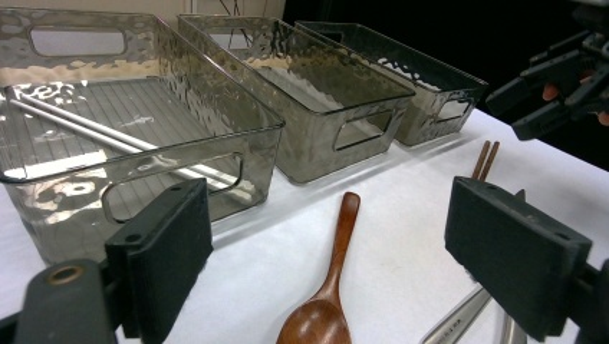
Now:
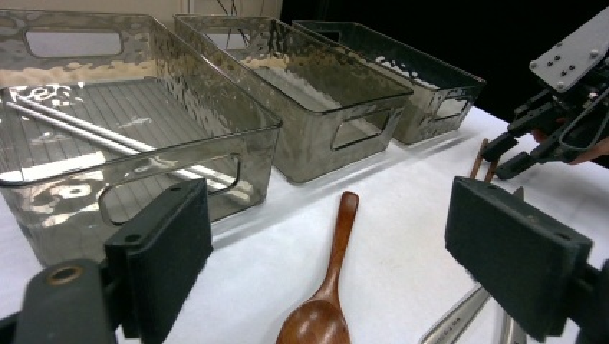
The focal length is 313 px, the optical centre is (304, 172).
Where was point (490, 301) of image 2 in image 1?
[491, 303]
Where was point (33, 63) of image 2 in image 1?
[37, 61]
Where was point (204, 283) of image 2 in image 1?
[205, 282]
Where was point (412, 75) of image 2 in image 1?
[414, 76]
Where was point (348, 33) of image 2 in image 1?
[350, 35]
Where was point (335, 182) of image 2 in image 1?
[337, 183]
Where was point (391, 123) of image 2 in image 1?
[393, 125]
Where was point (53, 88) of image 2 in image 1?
[57, 86]
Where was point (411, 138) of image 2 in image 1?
[413, 139]
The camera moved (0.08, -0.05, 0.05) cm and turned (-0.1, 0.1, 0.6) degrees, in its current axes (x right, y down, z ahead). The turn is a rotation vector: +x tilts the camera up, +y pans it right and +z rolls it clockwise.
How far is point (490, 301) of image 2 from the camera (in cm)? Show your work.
Same point in image 1: (491, 303)
Lens distortion: small
With the camera's turn undone = (491, 303) rotated by (0.1, -0.1, -0.6) degrees = (491, 300)
Shift in x = 491 - 490 = 1 px, too small to triangulate
Depth by eye ≈ 22.8 cm
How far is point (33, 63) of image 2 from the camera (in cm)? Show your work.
Same point in image 1: (37, 61)
Lens distortion: small
With the camera's turn undone = (37, 61) rotated by (0.1, -0.1, -0.6) degrees = (35, 63)
Shift in x = 35 - 33 = 2 px, too small to triangulate
Depth by eye ≈ 31.6 cm
